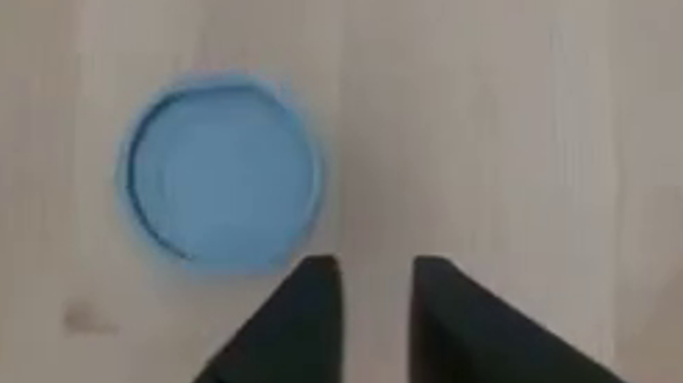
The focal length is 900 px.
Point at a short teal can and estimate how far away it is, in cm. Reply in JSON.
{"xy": [220, 173], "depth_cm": 29.3}
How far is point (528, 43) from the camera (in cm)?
31.0
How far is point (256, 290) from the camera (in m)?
0.313
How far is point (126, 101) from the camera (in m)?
0.324
